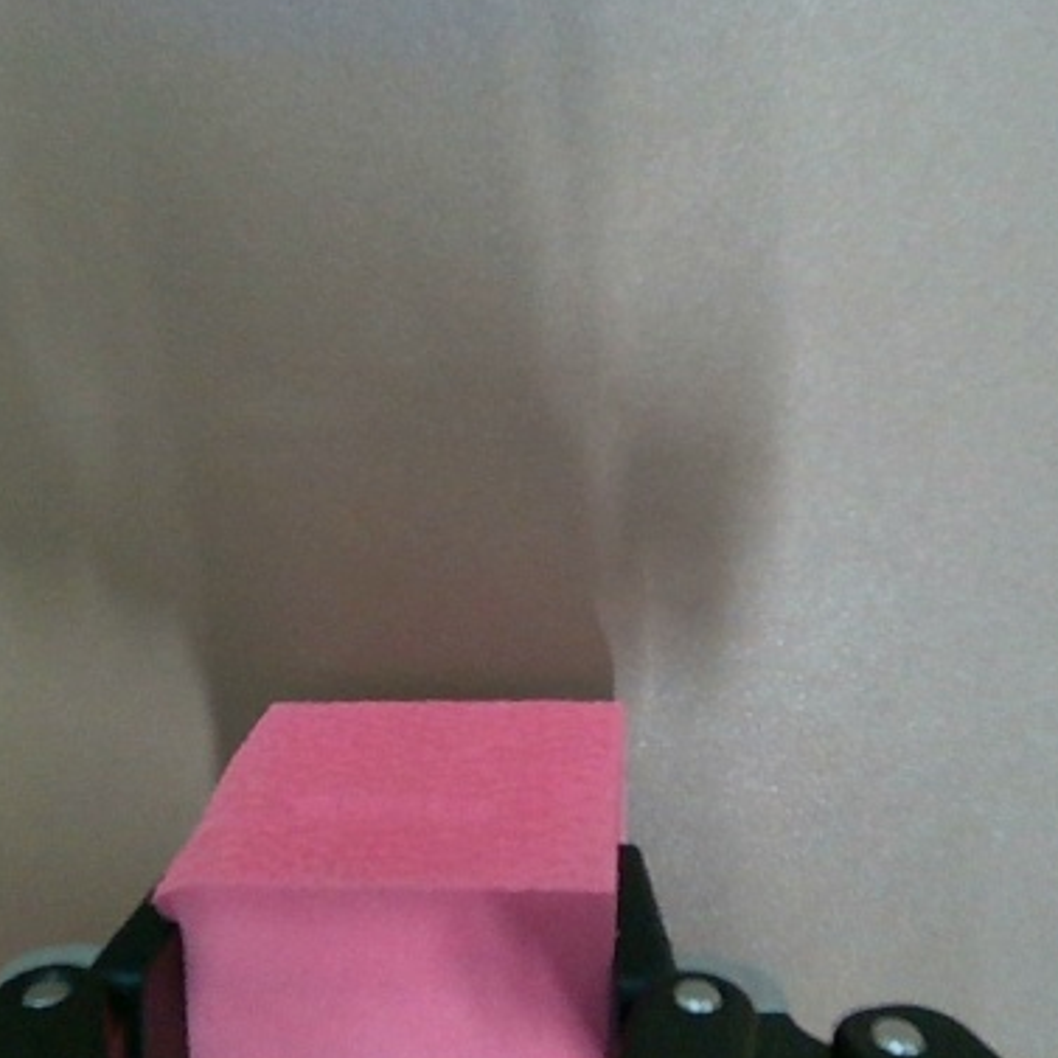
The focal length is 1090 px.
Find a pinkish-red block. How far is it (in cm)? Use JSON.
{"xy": [388, 891], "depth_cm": 12.8}
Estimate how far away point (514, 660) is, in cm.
18.5
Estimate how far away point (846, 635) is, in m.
0.178
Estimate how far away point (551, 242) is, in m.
0.168
